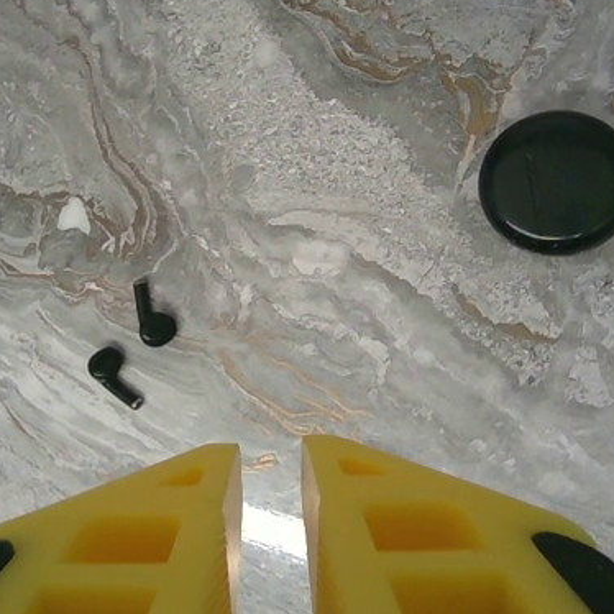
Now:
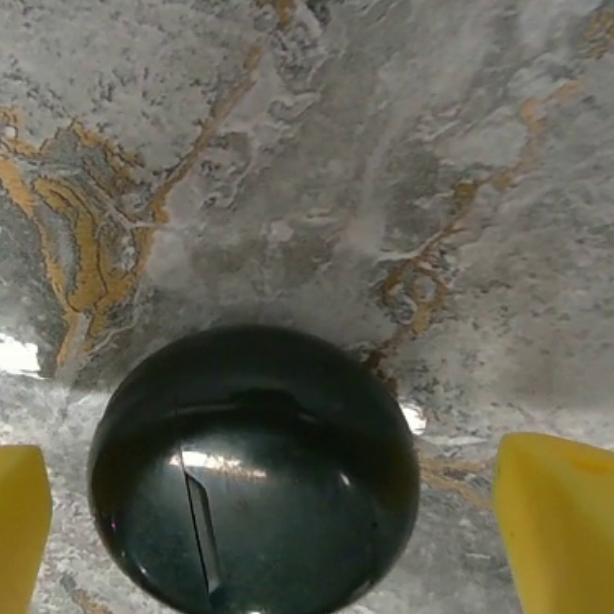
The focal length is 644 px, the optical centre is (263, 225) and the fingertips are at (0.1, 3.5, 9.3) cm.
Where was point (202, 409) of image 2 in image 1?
[532, 133]
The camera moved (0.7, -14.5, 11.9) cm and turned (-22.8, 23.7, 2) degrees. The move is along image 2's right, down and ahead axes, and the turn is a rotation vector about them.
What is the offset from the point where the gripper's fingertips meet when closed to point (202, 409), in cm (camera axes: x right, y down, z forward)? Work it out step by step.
In image 1: (532, 133)
Lens distortion: small
Without the rotation = (532, 133) rotated by (22.8, -23.7, -2) degrees = (257, -148)
Parallax in y = -148 - 409 = -557 px
Pixels from centre = -148 - 225 = -373 px
Depth = (focal length * move down - pixels from centre * move ahead) / parallax = (644 * (-14.5) - (-373) * 11.9) / (-557) = (-9338 - (-4438.7)) / (-557) = -4899.3 / (-557) = 8.8 cm
Right of the camera = (x - centre x) * depth / focal length = (202 - 263) * 8.8 / 644 = -0.8 cm
Down from the camera = (y - centre y) * depth / focal length = (409 - 225) * 8.8 / 644 = 2.5 cm
From the fingertips = (right, down, depth) - fingertips = (-0.8, 2.5, 8.8) - (0.1, 3.5, 9.3) = (-0.9, -1.0, -0.5) cm
Between the fingers? maybe
